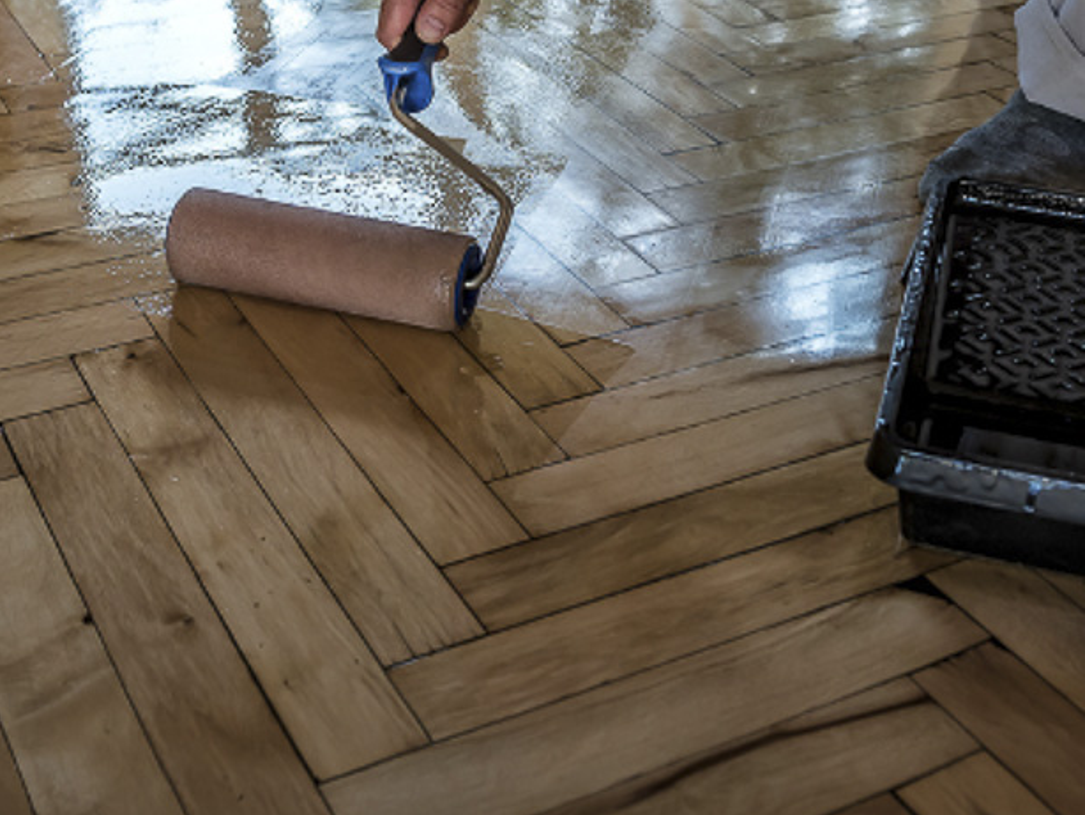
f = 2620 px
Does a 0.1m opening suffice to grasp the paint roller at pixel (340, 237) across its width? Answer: no
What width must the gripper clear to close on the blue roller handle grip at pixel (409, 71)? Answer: 0.03m
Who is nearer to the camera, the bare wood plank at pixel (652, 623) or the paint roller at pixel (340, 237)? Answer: the bare wood plank
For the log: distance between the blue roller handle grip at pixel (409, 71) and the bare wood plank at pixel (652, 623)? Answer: 0.35m
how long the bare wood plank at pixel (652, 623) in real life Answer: 0.29m
